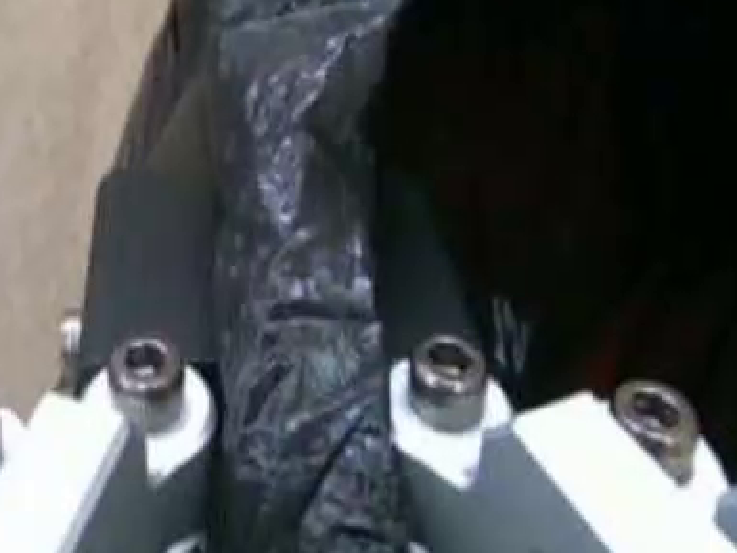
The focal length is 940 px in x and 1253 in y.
> Relative to the camera, is the spot at (580, 180) nearer than the spot at (335, 377)? Return JSON.
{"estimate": false}
> The spot at (251, 56) — depth? Use cm. Return JSON.
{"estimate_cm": 10.8}
> Say the depth of the spot at (215, 381). Use cm. Return JSON.
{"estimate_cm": 10.3}
